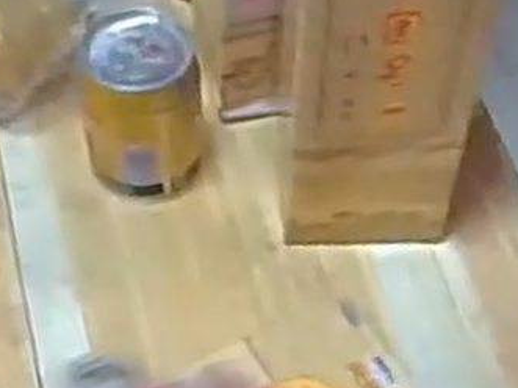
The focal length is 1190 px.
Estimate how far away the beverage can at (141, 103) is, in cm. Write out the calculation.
Edge pixels: (131, 9), (151, 196)
Physical size ~ 10.3 cm
Size in pixels = sqrt((151 - 131)**2 + (196 - 9)**2) = 188 px
Distance from the camera = focal length * physical size / size in pixels = 1190 * 10.3 / 188 = 65.2 cm
